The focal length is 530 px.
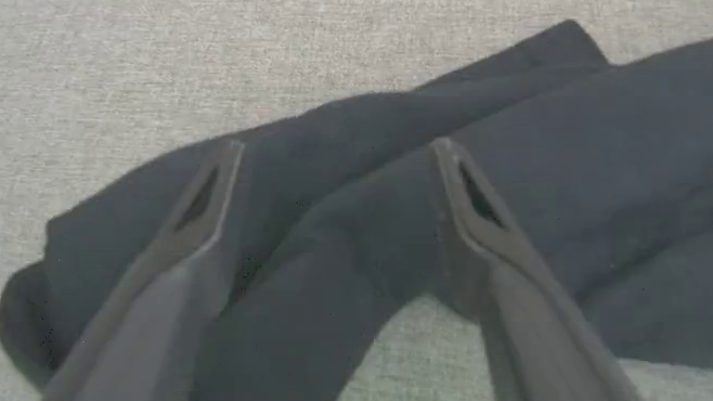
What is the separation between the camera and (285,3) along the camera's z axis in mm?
216

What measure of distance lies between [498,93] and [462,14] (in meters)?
0.048

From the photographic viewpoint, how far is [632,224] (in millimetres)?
156

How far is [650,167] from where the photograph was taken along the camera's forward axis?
0.499 ft

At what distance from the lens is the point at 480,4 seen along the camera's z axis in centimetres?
20.2

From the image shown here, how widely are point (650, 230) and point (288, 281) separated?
0.337 feet

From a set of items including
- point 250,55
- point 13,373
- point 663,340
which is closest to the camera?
point 663,340

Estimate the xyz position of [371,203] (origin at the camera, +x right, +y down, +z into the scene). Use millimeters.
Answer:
(4, 0, 153)

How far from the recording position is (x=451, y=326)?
159 mm

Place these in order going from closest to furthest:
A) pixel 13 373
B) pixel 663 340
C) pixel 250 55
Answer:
pixel 663 340, pixel 13 373, pixel 250 55

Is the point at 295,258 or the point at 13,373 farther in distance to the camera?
the point at 13,373

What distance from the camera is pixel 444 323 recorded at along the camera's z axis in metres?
0.160

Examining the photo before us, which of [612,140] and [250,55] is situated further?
[250,55]

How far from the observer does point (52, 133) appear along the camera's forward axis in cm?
20.7

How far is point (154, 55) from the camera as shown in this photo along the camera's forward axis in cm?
21.5

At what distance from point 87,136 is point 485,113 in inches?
5.99

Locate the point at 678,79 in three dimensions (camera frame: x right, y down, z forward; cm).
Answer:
(9.3, -3.5, 15.5)

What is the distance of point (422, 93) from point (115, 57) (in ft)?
0.447

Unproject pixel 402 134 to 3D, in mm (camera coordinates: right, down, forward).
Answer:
(14, -21, 168)

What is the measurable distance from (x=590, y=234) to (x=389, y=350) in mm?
65

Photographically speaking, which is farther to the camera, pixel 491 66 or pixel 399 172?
pixel 491 66

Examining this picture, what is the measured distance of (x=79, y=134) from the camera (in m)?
0.205
